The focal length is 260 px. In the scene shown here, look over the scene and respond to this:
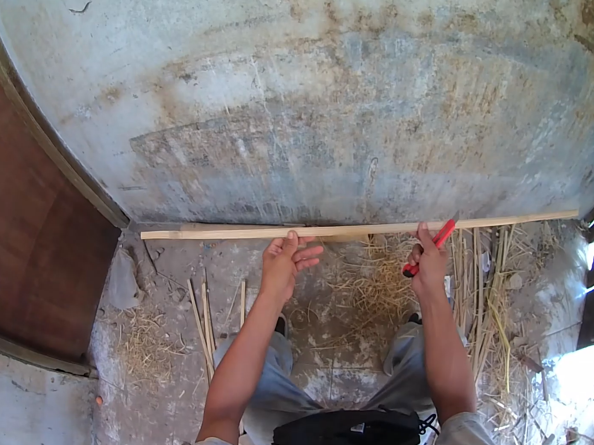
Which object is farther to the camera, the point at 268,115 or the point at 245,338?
the point at 268,115

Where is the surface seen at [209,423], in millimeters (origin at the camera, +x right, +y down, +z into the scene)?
(-142, 333, 323)

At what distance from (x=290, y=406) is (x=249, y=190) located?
2.466 feet

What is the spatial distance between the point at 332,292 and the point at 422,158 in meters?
0.576

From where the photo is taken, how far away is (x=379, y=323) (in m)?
0.878

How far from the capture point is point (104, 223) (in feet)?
3.628

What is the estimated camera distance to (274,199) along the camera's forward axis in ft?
3.364

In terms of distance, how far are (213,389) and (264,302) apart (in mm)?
187

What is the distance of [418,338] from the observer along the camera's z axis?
1.455 feet

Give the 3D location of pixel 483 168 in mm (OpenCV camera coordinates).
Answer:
(662, -185, 749)

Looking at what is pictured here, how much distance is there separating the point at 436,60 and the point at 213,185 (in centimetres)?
85.2

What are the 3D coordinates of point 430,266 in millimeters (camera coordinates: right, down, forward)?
(228, 77, 408)

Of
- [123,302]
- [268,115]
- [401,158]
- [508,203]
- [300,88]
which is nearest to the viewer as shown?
[300,88]

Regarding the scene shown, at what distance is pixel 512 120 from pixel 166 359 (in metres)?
1.514

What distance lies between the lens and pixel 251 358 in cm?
39.9

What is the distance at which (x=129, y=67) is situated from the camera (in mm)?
538

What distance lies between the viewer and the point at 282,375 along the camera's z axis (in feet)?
1.556

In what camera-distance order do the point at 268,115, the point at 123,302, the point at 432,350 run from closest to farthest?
the point at 432,350 < the point at 268,115 < the point at 123,302

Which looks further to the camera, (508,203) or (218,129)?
(508,203)

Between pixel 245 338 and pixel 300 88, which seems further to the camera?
pixel 300 88

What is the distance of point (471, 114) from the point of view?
0.588 m

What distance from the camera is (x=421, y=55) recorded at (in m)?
0.484

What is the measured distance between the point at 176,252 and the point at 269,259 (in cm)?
86.3
